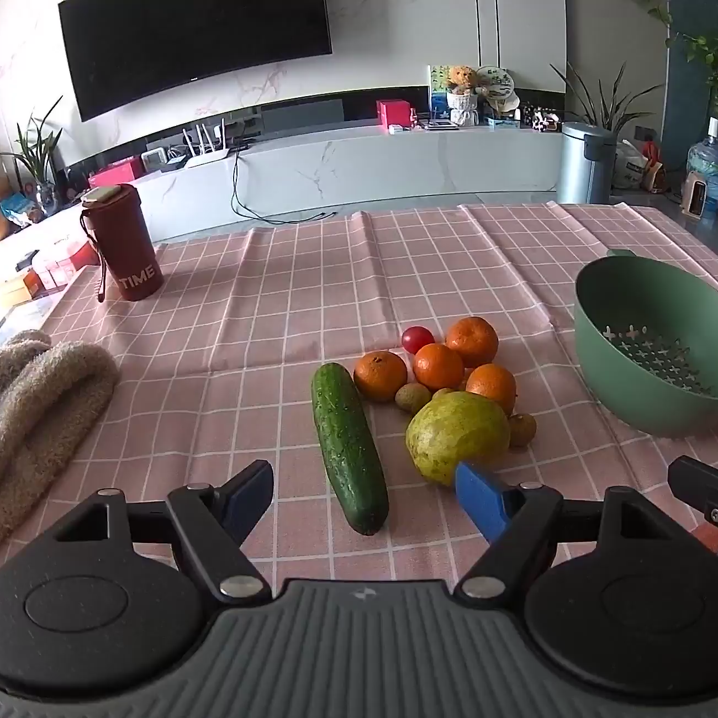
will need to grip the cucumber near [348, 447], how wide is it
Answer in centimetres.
3.6 centimetres
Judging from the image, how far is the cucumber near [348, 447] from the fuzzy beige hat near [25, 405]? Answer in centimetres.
29.7 centimetres
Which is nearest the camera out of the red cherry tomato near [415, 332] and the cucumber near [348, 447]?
the cucumber
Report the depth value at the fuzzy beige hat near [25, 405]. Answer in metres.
0.280 metres
